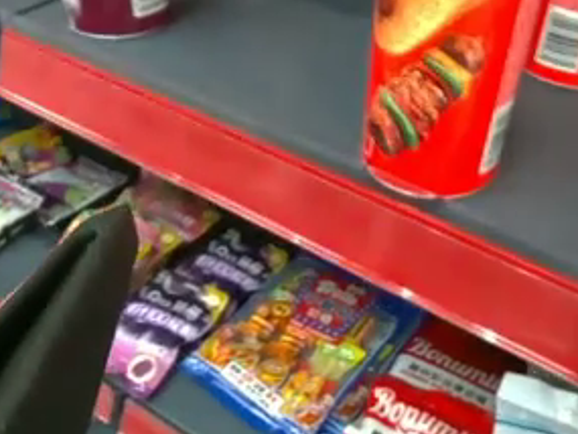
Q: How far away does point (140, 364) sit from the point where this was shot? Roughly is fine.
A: 72 cm
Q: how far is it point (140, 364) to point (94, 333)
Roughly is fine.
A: 64 cm
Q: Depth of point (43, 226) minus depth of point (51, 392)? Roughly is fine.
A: 80 cm
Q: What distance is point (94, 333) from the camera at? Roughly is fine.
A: 11 cm
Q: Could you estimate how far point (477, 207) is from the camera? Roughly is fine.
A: 30 cm
